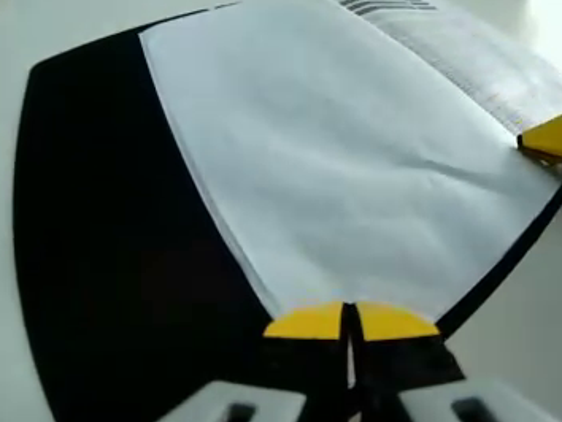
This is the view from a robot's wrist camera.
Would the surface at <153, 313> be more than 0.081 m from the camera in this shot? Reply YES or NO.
YES
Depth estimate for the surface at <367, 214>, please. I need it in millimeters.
150 mm
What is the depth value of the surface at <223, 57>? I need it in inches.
9 in
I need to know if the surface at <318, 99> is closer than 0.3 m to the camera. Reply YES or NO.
YES
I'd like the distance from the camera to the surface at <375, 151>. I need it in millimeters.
171 mm
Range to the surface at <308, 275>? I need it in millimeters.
135 mm
